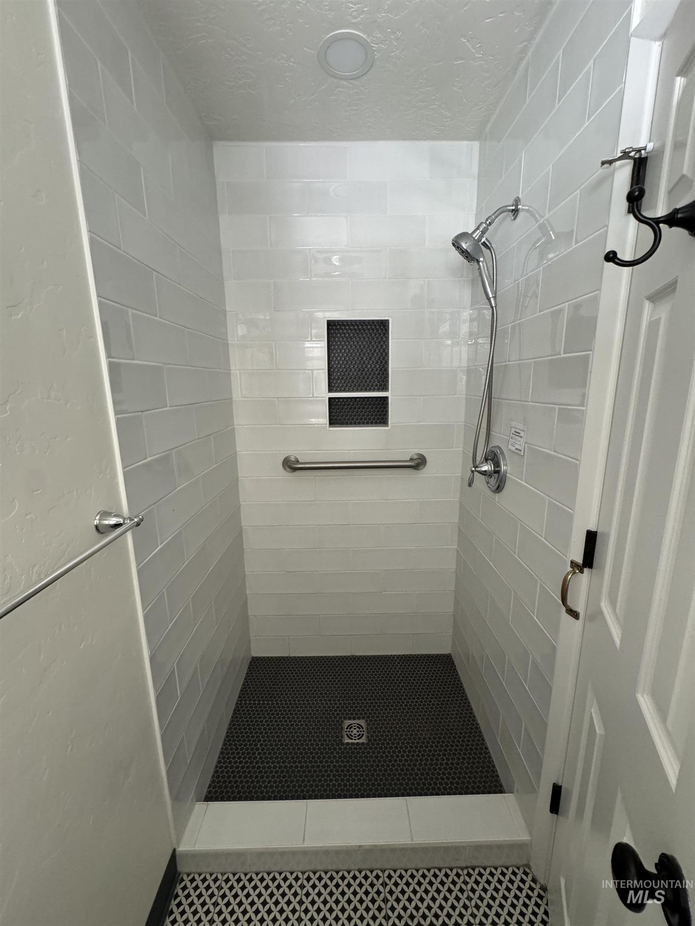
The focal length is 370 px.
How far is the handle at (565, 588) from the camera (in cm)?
93.6
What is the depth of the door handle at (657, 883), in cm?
42.6
